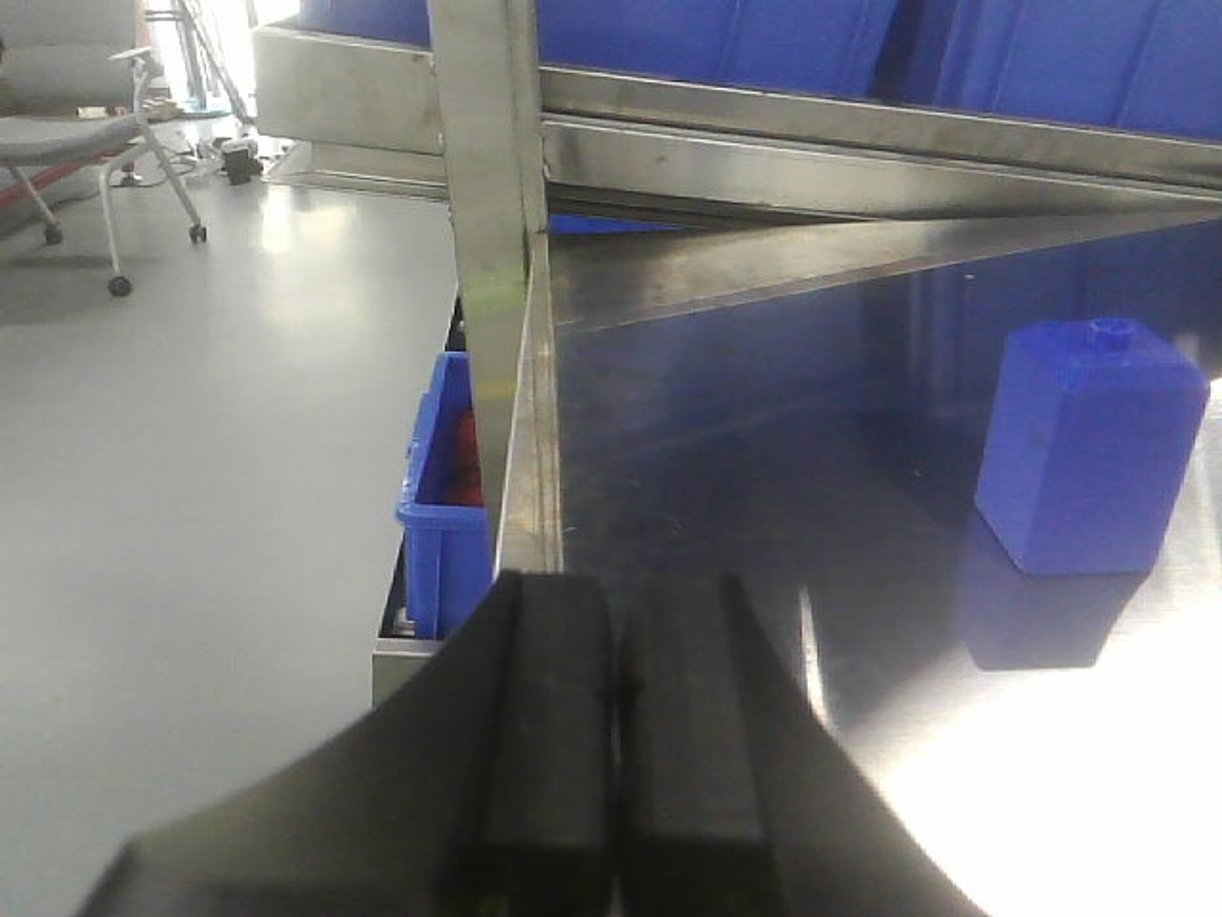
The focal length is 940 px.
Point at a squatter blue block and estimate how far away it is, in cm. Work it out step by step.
Pixel: (1100, 402)
Edges: (1063, 574), (1118, 320)
Span in pixels = sqrt((1118 - 1063)**2 + (574 - 320)**2) = 260 px
Real span ~ 7.9 cm
Depth = focal length * real span / span in pixels = 940 * 7.9 / 260 = 28.6 cm
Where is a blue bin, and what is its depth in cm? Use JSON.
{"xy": [447, 549], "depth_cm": 90.1}
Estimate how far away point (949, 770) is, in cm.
23.2
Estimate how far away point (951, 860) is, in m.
0.22
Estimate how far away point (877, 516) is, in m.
0.33
